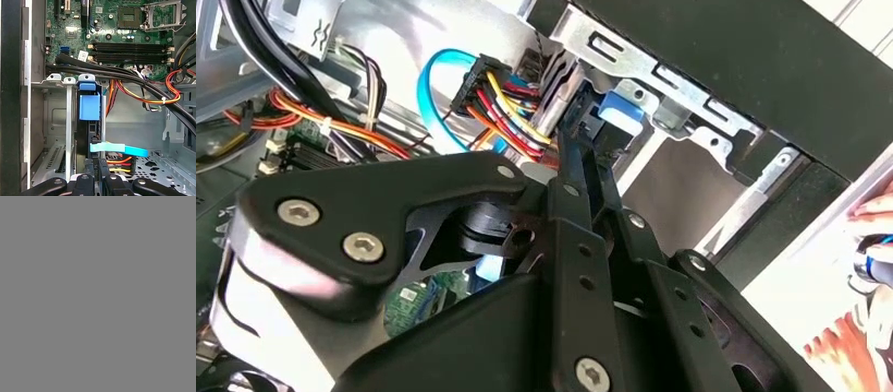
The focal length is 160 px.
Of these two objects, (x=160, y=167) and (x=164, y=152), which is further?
(x=164, y=152)

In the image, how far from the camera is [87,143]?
175mm

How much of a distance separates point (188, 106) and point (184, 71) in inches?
2.27

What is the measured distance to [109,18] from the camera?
12.31 inches

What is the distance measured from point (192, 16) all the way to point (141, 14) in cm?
8.6

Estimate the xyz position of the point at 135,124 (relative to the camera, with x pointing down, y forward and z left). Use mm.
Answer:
(55, 340, -78)

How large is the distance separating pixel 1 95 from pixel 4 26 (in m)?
0.065

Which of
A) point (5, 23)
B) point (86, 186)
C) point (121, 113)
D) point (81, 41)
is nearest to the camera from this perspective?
point (86, 186)

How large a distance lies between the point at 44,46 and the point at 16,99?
7.14 inches

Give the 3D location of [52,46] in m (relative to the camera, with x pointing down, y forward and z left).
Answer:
(-0.098, 0.302, 0.087)

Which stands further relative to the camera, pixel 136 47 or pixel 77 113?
pixel 136 47

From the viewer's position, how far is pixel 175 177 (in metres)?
0.244

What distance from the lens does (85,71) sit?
0.785ft

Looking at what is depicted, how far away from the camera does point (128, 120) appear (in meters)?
0.338

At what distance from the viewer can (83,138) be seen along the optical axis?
0.573 feet

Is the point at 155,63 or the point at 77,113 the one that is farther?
the point at 155,63

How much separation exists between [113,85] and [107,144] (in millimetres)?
116

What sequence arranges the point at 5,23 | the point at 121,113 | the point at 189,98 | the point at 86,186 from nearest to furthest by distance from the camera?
the point at 86,186 < the point at 5,23 < the point at 189,98 < the point at 121,113

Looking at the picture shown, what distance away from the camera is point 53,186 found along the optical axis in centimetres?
9.6

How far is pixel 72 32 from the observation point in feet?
1.003

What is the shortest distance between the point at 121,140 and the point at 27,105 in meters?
0.230

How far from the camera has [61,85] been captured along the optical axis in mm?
197

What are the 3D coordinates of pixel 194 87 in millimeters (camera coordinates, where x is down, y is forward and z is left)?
(-17, 262, -151)
